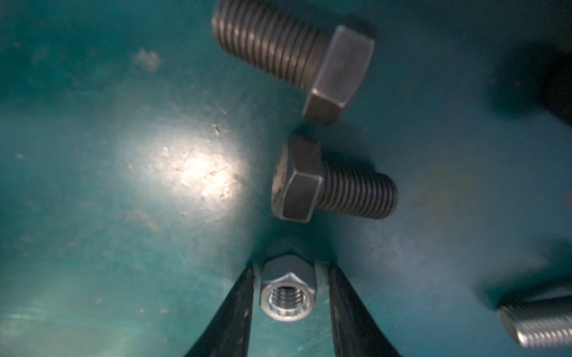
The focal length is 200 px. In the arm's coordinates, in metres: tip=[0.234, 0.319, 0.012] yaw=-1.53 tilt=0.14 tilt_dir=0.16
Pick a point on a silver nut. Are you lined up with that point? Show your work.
Silver nut: at (287, 297)
Going straight down, the gripper lands at: (295, 289)
Gap right in the picture ≈ -0.003 m
Gap up in the picture ≈ -0.001 m
Picture right, in the arm's axes = (cos(yaw), sin(yaw)) = (cos(-1.53), sin(-1.53)) = (0.041, -0.999)
Picture up, in the arm's axes = (-sin(yaw), cos(yaw)) = (0.999, 0.041)
Move = gap right × picture right + gap up × picture up = -0.003 × (0.041, -0.999) + (-0.001) × (0.999, 0.041) = (-0.001, 0.003) m
Target = tip + move = (0.234, 0.319) + (-0.001, 0.003) = (0.233, 0.322) m
Distance to move = √((-0.001)² + 0.003²) = 0.003 m
Lined up (within 0.02 m)? 0.003 < 0.02, so yes
